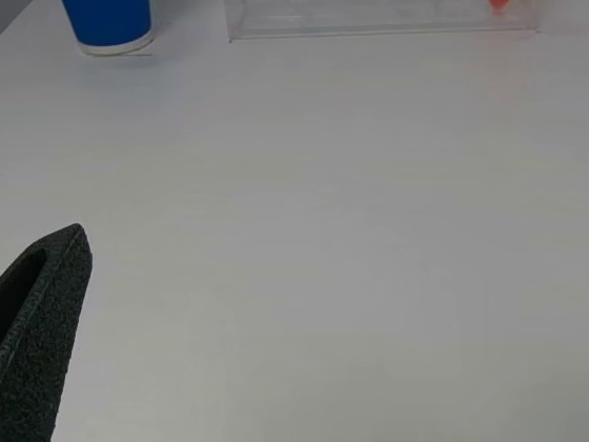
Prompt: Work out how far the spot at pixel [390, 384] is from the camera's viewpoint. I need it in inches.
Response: 10.6 inches.

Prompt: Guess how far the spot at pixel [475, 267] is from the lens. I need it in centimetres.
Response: 31.9 centimetres.

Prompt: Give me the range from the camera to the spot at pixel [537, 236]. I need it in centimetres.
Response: 33.4 centimetres.

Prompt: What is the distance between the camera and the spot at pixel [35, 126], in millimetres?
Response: 458 millimetres.

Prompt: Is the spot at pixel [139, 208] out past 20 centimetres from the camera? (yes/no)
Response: Yes.

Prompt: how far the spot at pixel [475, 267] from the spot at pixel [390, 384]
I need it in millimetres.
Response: 82 millimetres.

